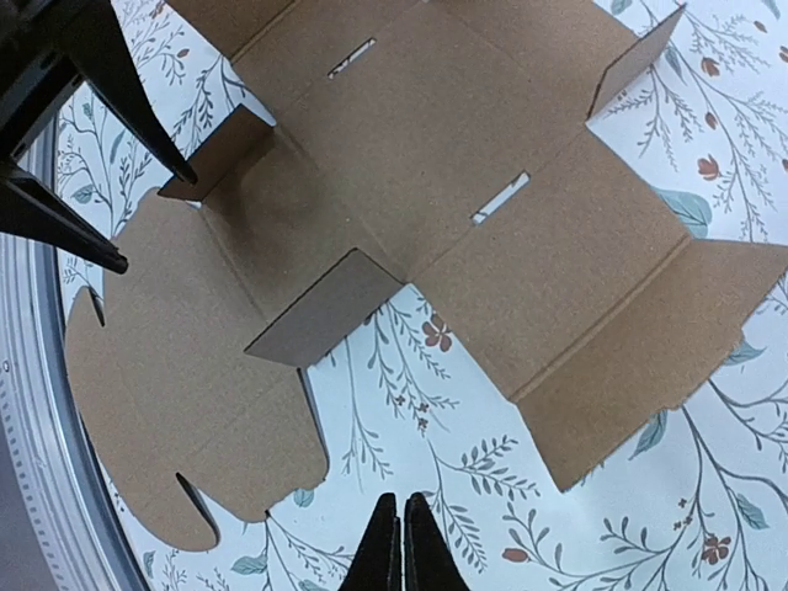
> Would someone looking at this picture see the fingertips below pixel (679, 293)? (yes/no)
Yes.
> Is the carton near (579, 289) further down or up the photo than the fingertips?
The carton near (579, 289) is further up in the photo.
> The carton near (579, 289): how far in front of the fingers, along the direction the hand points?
That'd be 76 mm.
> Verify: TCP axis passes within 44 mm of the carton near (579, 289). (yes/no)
no
